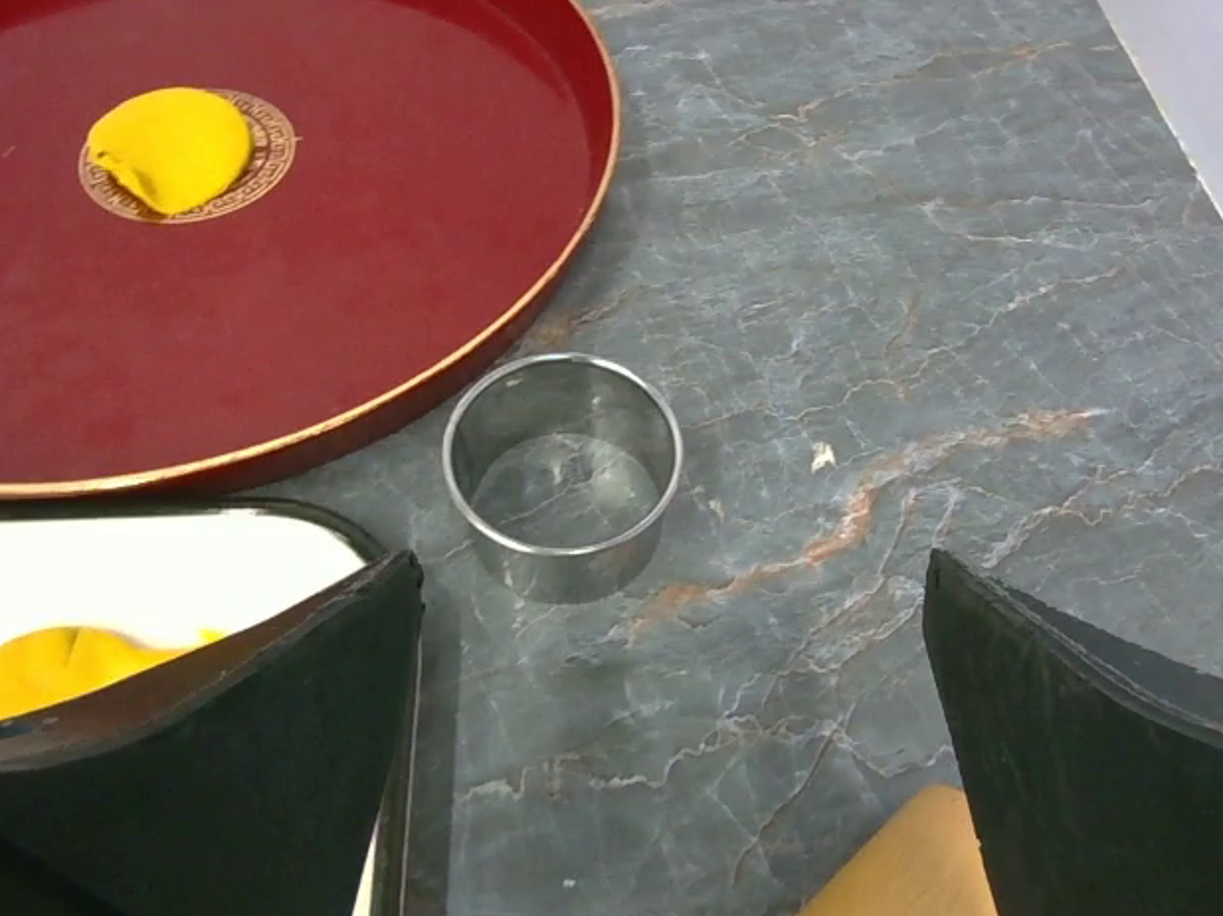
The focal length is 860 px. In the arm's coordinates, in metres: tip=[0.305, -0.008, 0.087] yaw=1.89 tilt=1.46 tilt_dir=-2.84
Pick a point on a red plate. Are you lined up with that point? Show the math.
Red plate: at (440, 293)
Spot straight below the gripper: (644, 711)
Gap right in the picture: about -0.068 m
Gap up in the picture: about 0.131 m
Picture right, in the arm's axes = (cos(yaw), sin(yaw)) = (cos(1.89), sin(1.89)) = (-0.314, 0.949)
Picture up, in the arm's axes = (-sin(yaw), cos(yaw)) = (-0.949, -0.314)
Move = gap right * picture right + gap up * picture up = -0.068 * (-0.314, 0.949) + 0.131 * (-0.949, -0.314) = (-0.103, -0.106) m
Goal = tip + move = (0.305, -0.008) + (-0.103, -0.106) = (0.202, -0.114) m
Length of the move = sqrt((-0.103)^2 + (-0.106)^2) = 0.148 m
Lined up (within 0.02 m)? 0.148 >= 0.02, so no
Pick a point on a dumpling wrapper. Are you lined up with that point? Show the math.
Dumpling wrapper: at (171, 147)
Spot straight below the gripper: (644, 711)
Gap right in the picture: about -0.166 m
Gap up in the picture: about 0.185 m
Picture right, in the arm's axes = (cos(yaw), sin(yaw)) = (cos(1.89), sin(1.89)) = (-0.314, 0.949)
Picture up, in the arm's axes = (-sin(yaw), cos(yaw)) = (-0.949, -0.314)
Move = gap right * picture right + gap up * picture up = -0.166 * (-0.314, 0.949) + 0.185 * (-0.949, -0.314) = (-0.123, -0.216) m
Goal = tip + move = (0.305, -0.008) + (-0.123, -0.216) = (0.182, -0.224) m
Length of the move = sqrt((-0.123)^2 + (-0.216)^2) = 0.249 m
Lined up (within 0.02 m)? 0.249 >= 0.02, so no
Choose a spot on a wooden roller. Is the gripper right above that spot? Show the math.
Wooden roller: at (893, 889)
Spot straight below the gripper: (644, 711)
Gap right in the picture: about 0.049 m
Gap up in the picture: about -0.045 m
Picture right, in the arm's axes = (cos(yaw), sin(yaw)) = (cos(1.89), sin(1.89)) = (-0.314, 0.949)
Picture up, in the arm's axes = (-sin(yaw), cos(yaw)) = (-0.949, -0.314)
Move = gap right * picture right + gap up * picture up = 0.049 * (-0.314, 0.949) + (-0.045) * (-0.949, -0.314) = (0.027, 0.061) m
Goal = tip + move = (0.305, -0.008) + (0.027, 0.061) = (0.332, 0.053) m
Length of the move = sqrt(0.027^2 + 0.061^2) = 0.067 m
Lined up (within 0.02 m)? 0.067 >= 0.02, so no
